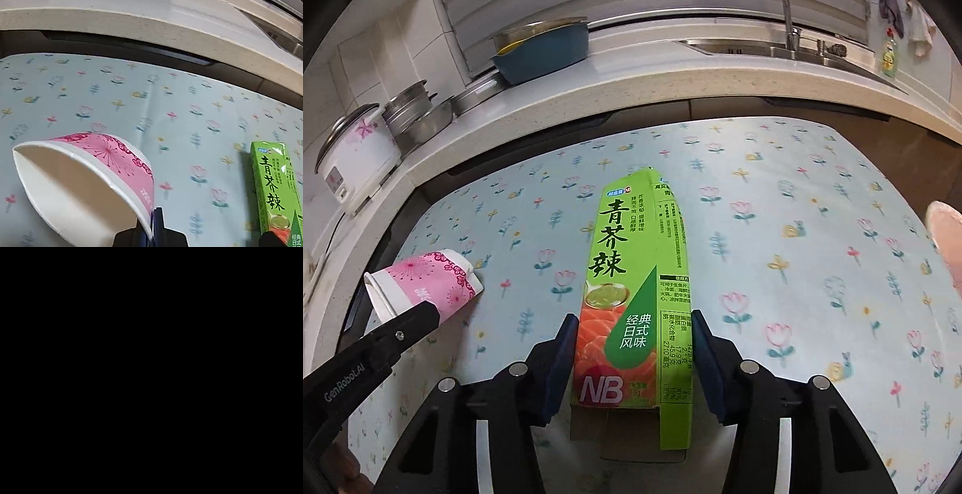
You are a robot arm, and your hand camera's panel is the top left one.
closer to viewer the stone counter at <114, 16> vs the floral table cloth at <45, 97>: floral table cloth
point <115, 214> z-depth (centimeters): 13.0
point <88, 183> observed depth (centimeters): 13.2
